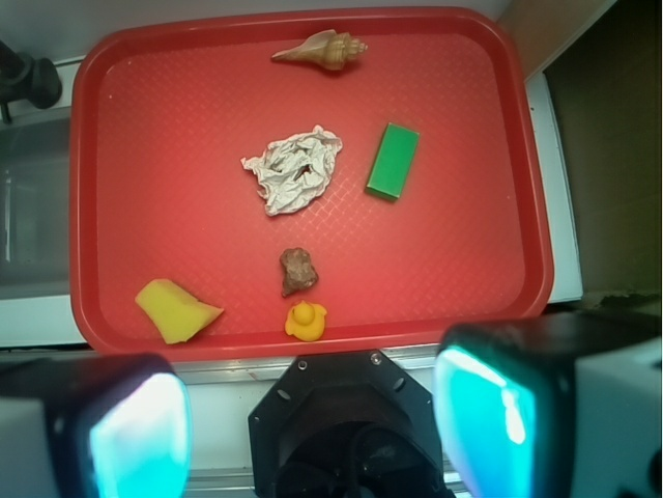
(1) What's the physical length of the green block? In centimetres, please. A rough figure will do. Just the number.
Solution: 7
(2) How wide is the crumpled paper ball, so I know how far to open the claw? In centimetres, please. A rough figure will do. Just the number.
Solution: 9
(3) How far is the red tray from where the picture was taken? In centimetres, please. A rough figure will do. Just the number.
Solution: 34
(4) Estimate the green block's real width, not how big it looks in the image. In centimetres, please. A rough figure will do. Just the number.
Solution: 3
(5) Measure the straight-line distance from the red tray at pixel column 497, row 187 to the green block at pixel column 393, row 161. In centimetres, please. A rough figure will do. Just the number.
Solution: 11
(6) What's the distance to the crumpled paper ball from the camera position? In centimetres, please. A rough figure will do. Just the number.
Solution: 33
